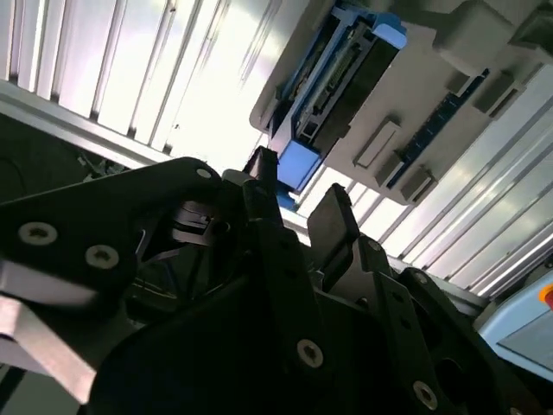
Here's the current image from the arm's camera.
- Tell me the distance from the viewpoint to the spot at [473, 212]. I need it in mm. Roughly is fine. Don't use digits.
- four hundred five millimetres
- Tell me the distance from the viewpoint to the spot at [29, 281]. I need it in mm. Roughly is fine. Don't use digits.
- sixty-one millimetres
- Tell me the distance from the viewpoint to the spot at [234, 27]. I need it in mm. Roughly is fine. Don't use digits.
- three hundred six millimetres
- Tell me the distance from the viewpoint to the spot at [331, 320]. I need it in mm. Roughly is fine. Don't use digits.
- eighty-six millimetres
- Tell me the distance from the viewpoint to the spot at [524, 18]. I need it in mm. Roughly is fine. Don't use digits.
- two hundred ninety millimetres
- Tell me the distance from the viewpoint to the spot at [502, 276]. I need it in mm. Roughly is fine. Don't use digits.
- four hundred fifty-nine millimetres
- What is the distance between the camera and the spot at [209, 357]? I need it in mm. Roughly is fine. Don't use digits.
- sixty-five millimetres
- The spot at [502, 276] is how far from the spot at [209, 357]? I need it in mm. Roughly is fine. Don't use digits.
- five hundred twelve millimetres
